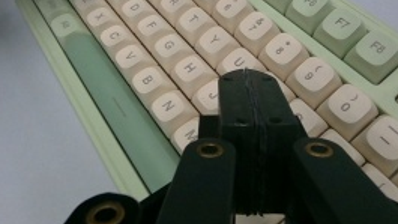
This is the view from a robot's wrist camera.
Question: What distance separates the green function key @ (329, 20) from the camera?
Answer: I'd say 14.9 cm.

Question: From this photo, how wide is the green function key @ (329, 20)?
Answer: It's about 1.9 cm across.

